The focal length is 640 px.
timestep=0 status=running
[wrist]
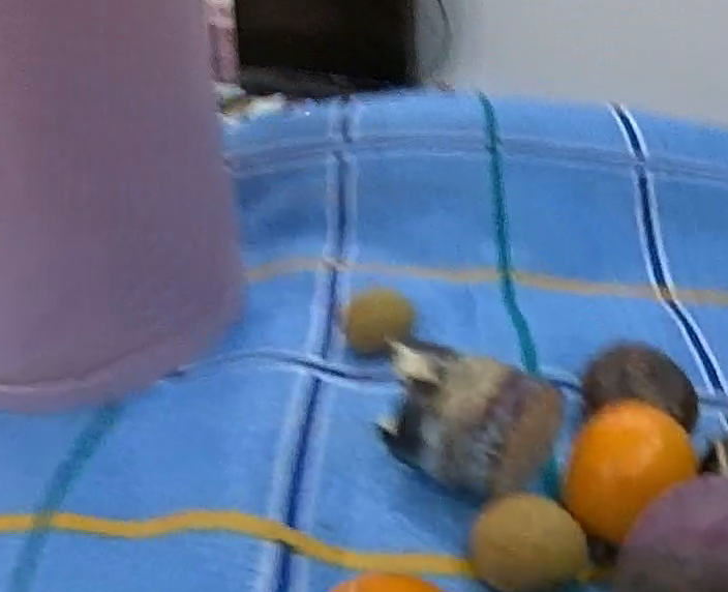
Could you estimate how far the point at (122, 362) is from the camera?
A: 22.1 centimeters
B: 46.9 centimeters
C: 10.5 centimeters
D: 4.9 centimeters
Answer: A
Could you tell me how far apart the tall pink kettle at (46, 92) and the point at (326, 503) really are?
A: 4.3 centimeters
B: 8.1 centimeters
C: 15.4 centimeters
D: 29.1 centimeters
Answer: C
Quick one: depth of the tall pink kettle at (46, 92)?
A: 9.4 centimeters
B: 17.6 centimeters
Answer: B
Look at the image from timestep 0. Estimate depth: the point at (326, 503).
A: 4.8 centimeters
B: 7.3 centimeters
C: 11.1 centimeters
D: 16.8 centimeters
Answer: D
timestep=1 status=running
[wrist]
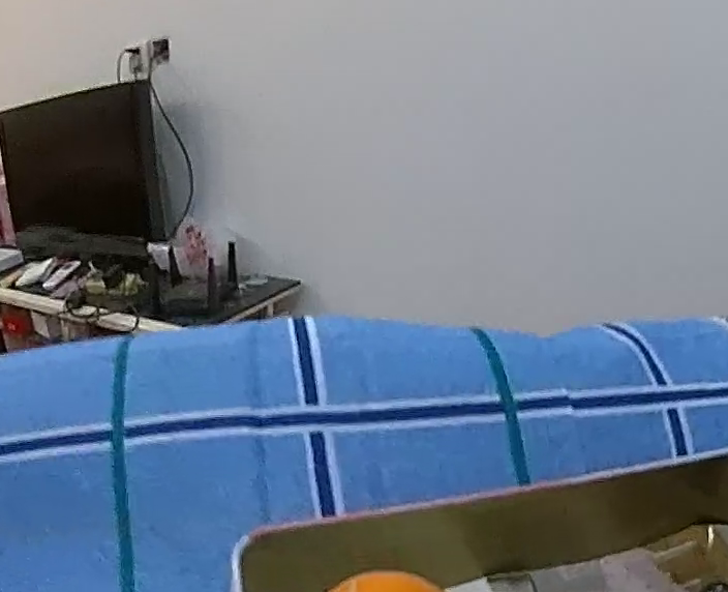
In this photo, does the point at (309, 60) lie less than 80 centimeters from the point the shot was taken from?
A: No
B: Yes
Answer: A
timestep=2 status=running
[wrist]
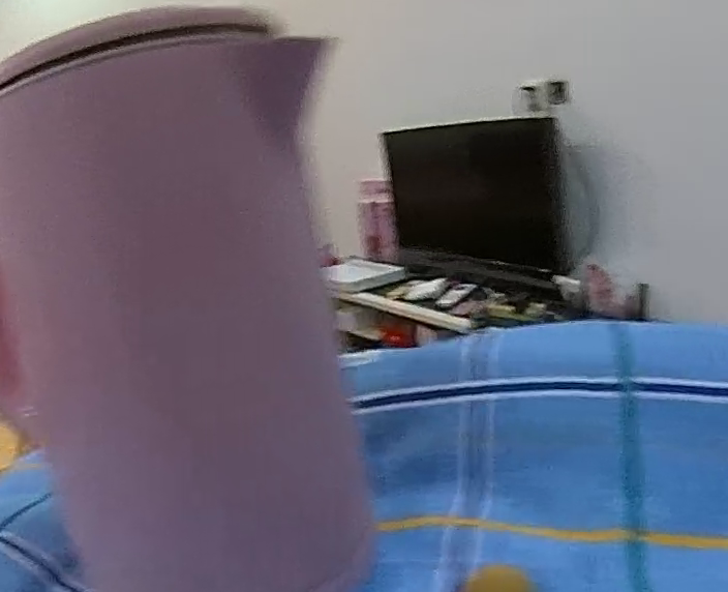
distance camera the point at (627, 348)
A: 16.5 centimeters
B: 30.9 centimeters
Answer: B
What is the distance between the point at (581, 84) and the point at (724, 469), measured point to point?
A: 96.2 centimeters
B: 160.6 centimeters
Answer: B
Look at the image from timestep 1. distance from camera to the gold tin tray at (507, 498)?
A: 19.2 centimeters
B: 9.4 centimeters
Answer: A
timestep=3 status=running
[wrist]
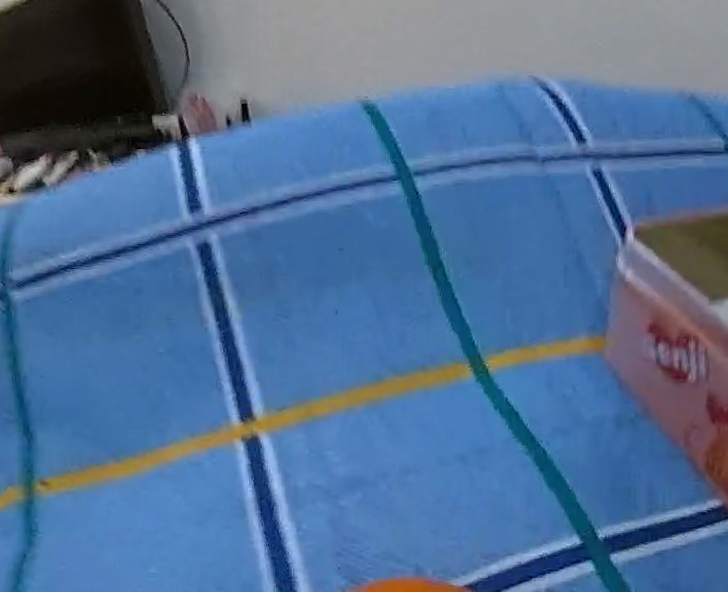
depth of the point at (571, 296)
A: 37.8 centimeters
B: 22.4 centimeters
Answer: B
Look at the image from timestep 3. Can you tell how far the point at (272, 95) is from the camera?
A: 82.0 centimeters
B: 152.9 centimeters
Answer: B
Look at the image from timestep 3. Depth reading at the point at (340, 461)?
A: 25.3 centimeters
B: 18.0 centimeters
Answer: B
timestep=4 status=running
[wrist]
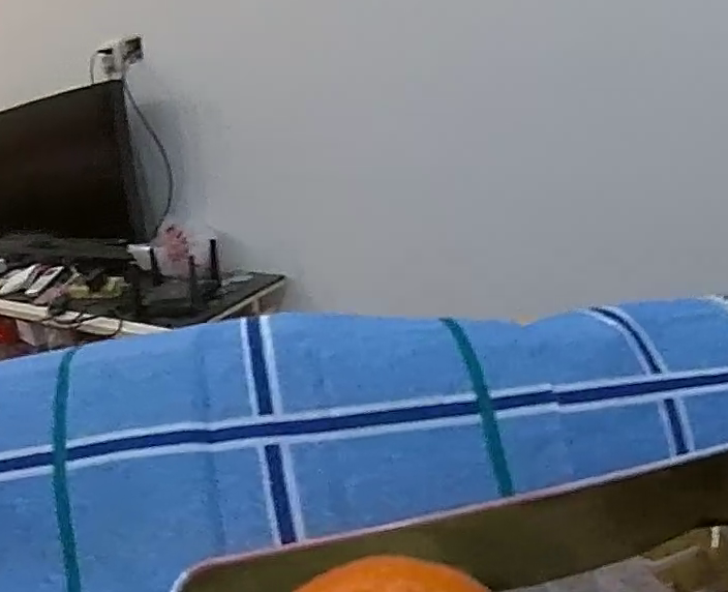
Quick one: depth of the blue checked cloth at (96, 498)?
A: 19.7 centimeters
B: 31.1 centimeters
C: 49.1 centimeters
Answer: A
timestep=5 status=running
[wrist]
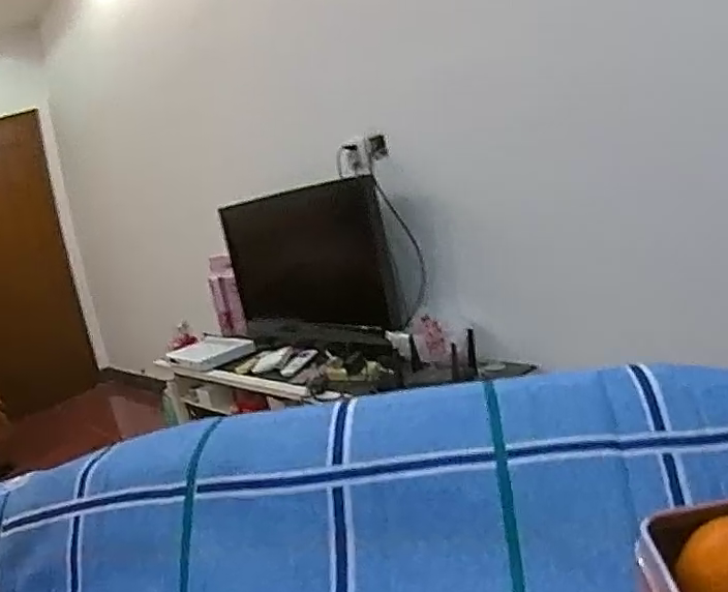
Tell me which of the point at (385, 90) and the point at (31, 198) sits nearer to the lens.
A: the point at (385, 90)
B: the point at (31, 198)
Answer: A
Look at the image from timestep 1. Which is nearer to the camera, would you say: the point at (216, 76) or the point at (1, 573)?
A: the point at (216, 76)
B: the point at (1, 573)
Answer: B
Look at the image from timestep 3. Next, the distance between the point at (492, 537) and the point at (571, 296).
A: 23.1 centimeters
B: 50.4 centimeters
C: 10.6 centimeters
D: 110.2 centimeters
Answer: C
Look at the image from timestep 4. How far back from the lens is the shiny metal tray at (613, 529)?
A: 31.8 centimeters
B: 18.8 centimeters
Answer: B
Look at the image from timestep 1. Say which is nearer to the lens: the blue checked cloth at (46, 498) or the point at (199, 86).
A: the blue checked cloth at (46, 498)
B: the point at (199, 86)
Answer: A
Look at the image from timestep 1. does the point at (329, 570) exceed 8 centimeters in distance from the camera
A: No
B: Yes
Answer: B
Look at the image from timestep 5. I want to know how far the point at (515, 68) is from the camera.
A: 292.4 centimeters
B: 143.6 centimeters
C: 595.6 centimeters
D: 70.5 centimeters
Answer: B
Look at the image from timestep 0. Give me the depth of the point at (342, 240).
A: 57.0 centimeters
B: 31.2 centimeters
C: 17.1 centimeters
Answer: B
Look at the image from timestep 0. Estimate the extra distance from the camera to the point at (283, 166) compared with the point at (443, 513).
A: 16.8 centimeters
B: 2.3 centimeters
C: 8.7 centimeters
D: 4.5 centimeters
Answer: A
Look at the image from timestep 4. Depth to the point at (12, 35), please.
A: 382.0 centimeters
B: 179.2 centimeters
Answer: B
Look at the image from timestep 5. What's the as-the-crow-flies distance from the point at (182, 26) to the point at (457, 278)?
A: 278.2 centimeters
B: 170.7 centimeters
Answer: B
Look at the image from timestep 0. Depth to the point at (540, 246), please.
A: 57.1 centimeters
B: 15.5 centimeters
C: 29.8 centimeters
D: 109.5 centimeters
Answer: C
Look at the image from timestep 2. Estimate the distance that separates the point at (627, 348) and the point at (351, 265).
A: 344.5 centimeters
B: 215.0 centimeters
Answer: B
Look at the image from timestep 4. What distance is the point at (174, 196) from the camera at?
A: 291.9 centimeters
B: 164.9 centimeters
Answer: B
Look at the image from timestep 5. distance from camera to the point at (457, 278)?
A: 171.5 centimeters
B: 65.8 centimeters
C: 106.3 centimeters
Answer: A
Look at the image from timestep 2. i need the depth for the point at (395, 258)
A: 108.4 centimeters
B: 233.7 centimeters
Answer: B
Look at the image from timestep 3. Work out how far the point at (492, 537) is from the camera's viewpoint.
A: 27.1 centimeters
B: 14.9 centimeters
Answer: B
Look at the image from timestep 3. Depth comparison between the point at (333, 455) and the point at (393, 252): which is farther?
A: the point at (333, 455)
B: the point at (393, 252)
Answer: B
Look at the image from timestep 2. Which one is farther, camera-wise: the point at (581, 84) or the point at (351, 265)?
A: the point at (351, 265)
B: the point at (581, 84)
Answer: A
